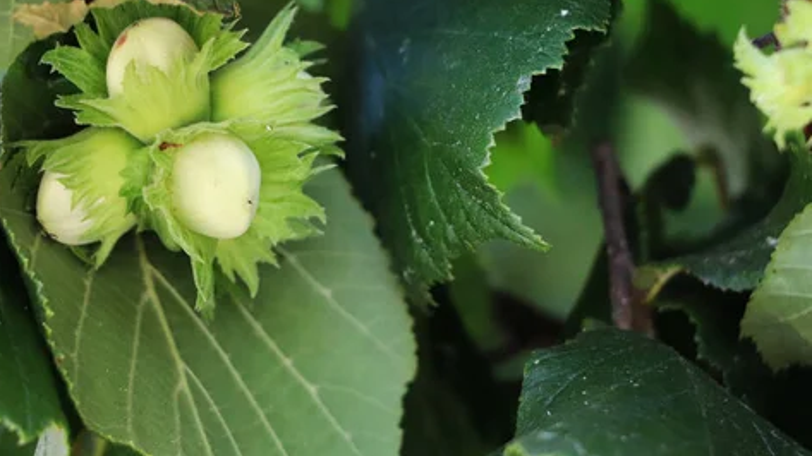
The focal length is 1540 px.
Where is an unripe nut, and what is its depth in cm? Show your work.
Position in the image: (217, 186)
Opposite edges: (212, 134), (222, 239)
Apparent span = sqrt((222 - 212)^2 + (239 - 134)^2) = 105 px
Actual span: about 1.7 cm
Depth = focal length * actual span / apparent span = 1540 * 1.7 / 105 = 24.9 cm
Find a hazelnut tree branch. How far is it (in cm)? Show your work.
Position in the image: (618, 244)
Opposite edges: (601, 141), (634, 330)
Apparent span = sqrt((634 - 601)^2 + (330 - 141)^2) = 192 px
Actual span: about 4.0 cm
Depth = focal length * actual span / apparent span = 1540 * 4.0 / 192 = 32.1 cm
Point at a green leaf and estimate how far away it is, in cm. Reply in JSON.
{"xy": [466, 71], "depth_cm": 28.2}
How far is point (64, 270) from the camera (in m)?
0.26
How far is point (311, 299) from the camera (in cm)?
29.9
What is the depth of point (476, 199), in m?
0.27
